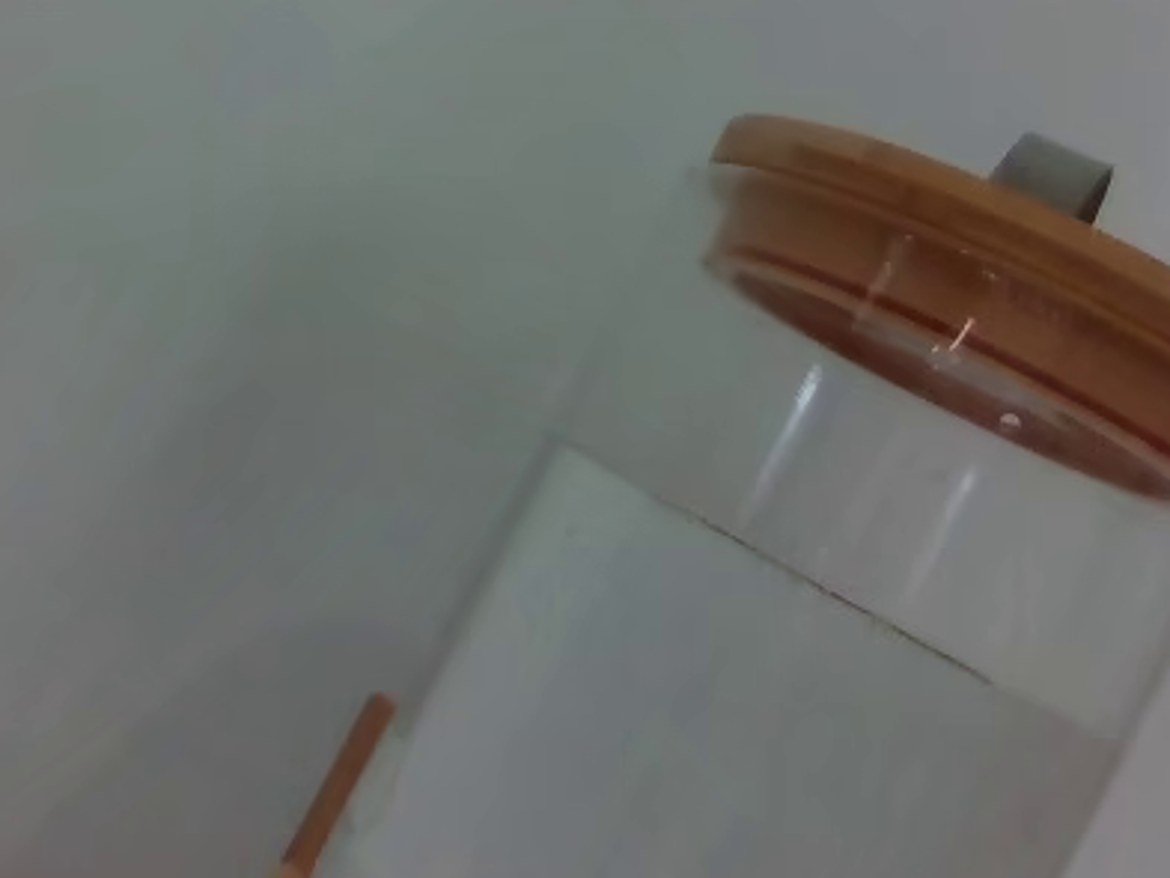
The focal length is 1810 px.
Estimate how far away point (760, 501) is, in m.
0.38
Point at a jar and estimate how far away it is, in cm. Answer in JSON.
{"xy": [900, 474], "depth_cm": 36.9}
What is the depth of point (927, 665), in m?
0.37
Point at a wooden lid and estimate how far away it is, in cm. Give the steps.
Pixel: (975, 296)
Edge pixels: (964, 414), (1059, 212)
Apparent size = √((1059 - 964)² + (414 - 212)²) = 223 px
True size ≈ 4.4 cm
Distance from the camera = focal length × true size / apparent size = 1810 × 4.4 / 223 = 35.7 cm
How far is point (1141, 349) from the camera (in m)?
0.36
